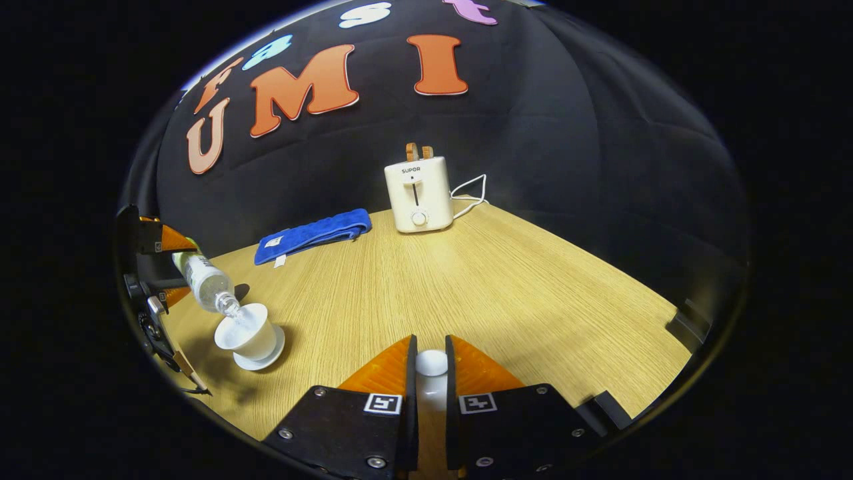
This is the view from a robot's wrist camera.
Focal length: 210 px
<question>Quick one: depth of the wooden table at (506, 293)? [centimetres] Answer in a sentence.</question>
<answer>From the lens, the wooden table at (506, 293) is about 22.9cm away.</answer>
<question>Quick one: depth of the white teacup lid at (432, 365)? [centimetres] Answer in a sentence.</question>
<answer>From the lens, the white teacup lid at (432, 365) is about 11.0cm away.</answer>
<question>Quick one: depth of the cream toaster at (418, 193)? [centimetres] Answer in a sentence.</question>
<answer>From the lens, the cream toaster at (418, 193) is about 42.0cm away.</answer>
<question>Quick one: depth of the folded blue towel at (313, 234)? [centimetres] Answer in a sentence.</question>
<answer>From the lens, the folded blue towel at (313, 234) is about 50.4cm away.</answer>
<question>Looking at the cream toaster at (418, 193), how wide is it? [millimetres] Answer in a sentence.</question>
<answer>The physical width of the cream toaster at (418, 193) comes out to 129mm.</answer>
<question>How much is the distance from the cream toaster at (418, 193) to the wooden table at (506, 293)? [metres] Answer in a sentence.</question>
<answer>The distance separating the cream toaster at (418, 193) and the wooden table at (506, 293) is roughly 0.285m.</answer>
